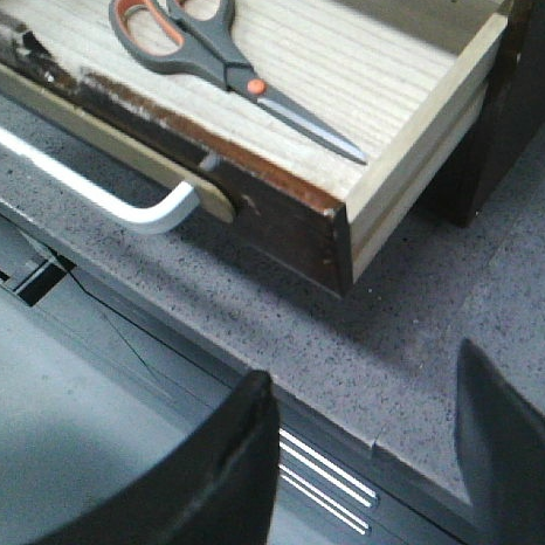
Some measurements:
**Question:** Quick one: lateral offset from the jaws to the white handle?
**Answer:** left by 3.8 inches

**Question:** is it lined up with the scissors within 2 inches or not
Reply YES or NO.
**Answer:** NO

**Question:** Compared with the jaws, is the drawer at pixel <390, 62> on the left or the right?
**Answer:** right

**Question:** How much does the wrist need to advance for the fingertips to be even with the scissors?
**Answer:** around 10.3 inches

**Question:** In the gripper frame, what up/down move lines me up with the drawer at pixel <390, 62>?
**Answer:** up by 2.2 inches

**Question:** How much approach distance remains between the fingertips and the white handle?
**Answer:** around 5.8 inches

